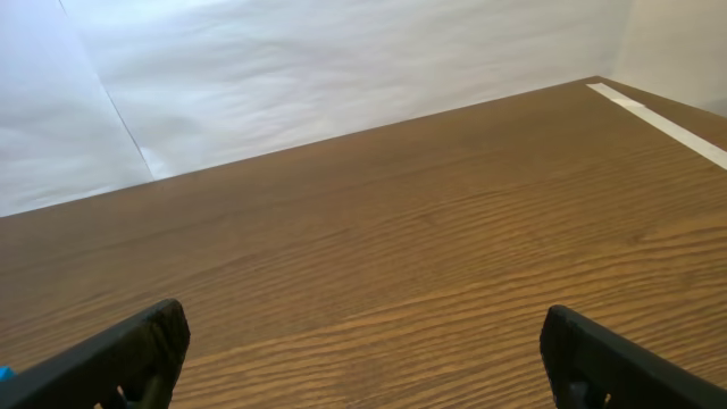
Q: Let me know whether the surface at (591, 152) is farther from the camera than 1000 mm.
1: No 2: Yes
A: 1
Q: Depth reading at the surface at (269, 372)?
1: 698 mm 2: 444 mm 3: 283 mm 4: 1096 mm
A: 3
Q: What's the depth of the surface at (205, 215) in this frame?
1: 1969 mm 2: 483 mm 3: 3973 mm 4: 976 mm
A: 2
Q: Depth reading at the surface at (39, 51)?
1: 480 mm 2: 147 mm 3: 266 mm
A: 1
Q: What's the distance to the surface at (217, 109) from the camera position?
1: 989 mm 2: 562 mm 3: 1738 mm
A: 2
